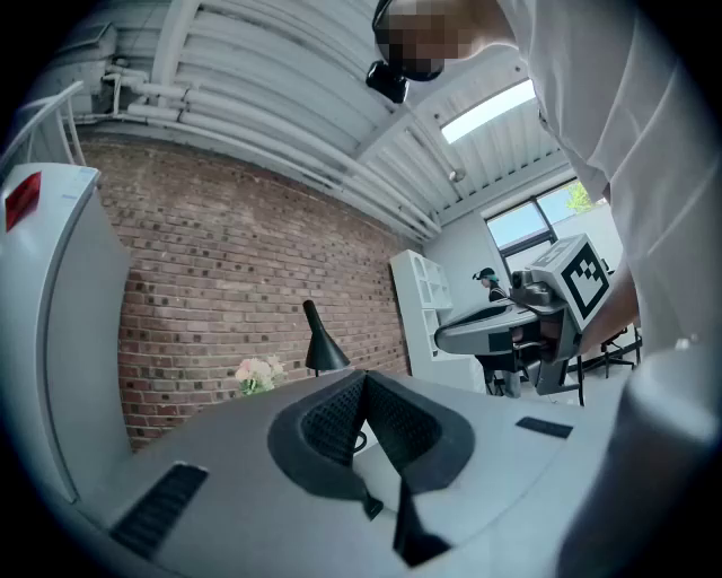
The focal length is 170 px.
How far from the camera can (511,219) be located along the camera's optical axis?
7.595ft

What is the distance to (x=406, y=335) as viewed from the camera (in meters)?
1.713

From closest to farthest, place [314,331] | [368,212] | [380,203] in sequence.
1. [314,331]
2. [380,203]
3. [368,212]

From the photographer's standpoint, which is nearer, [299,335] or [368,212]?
[299,335]

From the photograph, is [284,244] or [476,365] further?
[476,365]

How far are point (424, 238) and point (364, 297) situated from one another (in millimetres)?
2090

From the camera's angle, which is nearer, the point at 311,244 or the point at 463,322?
the point at 463,322

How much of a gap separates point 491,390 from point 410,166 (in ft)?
9.185

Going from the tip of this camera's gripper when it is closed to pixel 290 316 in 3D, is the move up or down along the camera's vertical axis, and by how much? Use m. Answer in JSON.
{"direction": "down", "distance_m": 0.140}

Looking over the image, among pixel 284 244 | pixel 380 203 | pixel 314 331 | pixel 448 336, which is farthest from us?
pixel 380 203

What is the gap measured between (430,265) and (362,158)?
154.1 centimetres

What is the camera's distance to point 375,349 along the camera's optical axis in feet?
4.722

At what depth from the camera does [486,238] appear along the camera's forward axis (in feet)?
7.689

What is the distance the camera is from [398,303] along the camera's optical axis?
194.4 cm

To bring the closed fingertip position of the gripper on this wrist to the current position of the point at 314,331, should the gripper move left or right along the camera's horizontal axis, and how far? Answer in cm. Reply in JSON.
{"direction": "left", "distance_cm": 17.1}

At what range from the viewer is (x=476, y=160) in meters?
1.825

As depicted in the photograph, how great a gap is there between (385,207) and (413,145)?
2.843ft

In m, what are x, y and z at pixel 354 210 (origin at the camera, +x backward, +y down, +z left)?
(-1.993, -0.938, 0.091)

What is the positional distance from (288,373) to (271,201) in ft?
4.146

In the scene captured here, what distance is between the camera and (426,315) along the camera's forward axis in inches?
65.68

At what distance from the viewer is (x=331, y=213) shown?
64.91 inches

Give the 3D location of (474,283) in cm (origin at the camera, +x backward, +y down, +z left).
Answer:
(-239.9, -4.2, -176.2)

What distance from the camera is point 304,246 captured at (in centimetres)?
128.6

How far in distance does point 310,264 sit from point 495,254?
2662 millimetres

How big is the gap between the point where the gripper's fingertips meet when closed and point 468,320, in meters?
0.135

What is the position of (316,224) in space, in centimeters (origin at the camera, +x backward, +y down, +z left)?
(-145.8, -56.4, 41.2)

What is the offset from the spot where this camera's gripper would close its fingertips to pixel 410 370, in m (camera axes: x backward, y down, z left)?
(-1.545, 0.836, -0.496)
